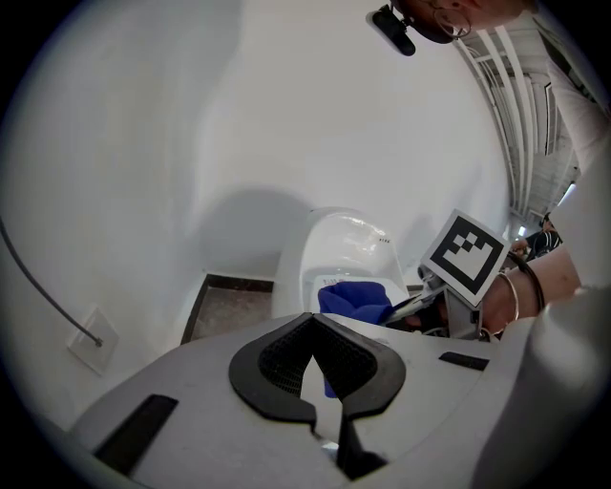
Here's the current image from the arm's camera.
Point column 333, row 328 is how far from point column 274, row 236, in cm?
65
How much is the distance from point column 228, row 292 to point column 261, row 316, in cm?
24
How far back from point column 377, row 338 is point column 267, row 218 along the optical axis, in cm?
58
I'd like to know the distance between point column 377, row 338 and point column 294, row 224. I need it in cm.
65
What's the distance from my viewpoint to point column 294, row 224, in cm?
70
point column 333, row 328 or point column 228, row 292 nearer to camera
point column 333, row 328
